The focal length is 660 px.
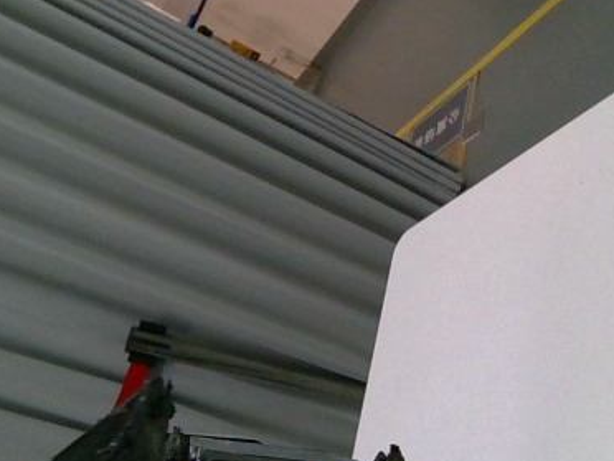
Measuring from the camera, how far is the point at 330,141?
2059 mm

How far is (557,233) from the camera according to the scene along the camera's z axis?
0.533 metres

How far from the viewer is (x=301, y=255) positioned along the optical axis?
187.1cm

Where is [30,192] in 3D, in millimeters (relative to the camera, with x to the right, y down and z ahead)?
(-654, -89, 1623)

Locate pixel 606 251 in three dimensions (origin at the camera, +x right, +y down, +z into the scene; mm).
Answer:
(223, 16, 470)

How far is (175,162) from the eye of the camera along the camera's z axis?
1806 mm

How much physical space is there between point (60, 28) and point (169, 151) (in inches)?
16.44

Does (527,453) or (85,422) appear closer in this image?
(527,453)

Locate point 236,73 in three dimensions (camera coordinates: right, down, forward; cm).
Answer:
(-20.6, -46.9, 201.0)

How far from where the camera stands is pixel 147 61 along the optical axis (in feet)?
6.117

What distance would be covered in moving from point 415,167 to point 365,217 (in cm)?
30.3

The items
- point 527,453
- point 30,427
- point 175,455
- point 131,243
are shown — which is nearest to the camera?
point 175,455

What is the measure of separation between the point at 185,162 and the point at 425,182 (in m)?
0.794

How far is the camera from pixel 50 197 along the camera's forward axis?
1.639 meters

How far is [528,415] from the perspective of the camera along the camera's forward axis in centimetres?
47.4

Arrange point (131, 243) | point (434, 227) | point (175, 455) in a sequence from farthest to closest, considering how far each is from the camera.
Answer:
point (131, 243), point (434, 227), point (175, 455)

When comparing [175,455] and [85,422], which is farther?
[85,422]

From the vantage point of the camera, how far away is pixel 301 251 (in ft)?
6.153

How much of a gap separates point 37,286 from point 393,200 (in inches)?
41.48

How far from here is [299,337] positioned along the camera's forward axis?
183.0 cm

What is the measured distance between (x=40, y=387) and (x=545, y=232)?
1.326 meters

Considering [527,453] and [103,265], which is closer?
[527,453]

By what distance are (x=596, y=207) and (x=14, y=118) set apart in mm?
1517
